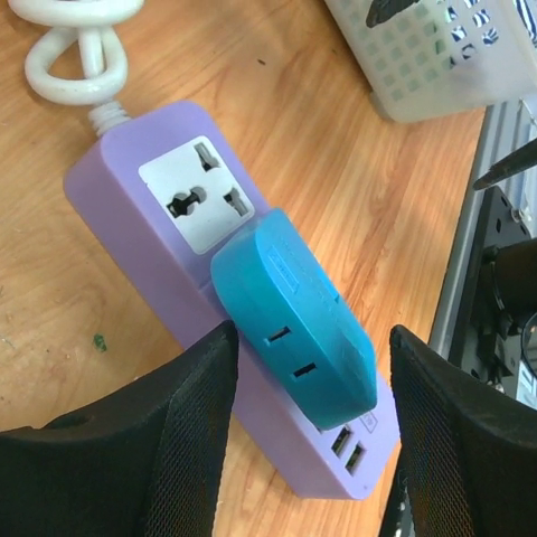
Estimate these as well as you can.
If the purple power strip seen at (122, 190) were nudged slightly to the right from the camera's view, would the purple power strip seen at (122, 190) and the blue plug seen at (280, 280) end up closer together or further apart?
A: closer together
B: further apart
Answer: A: closer together
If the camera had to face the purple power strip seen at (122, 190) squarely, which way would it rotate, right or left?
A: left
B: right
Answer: A: left
